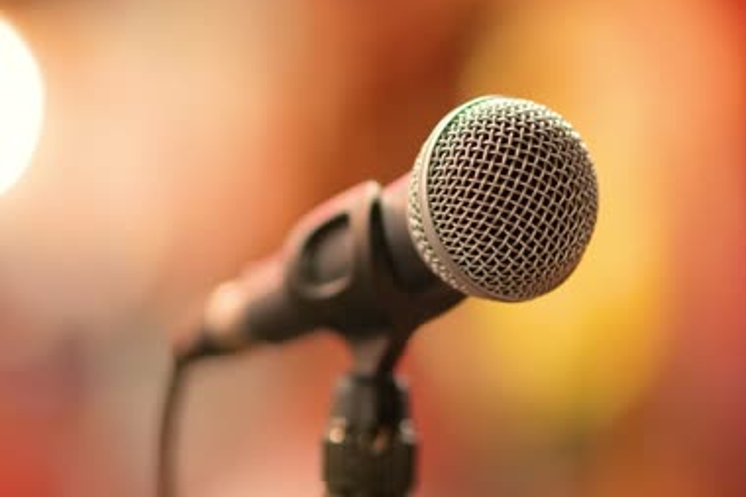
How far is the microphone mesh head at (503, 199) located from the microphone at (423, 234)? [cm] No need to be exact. 3
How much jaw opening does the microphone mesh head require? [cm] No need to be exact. 5
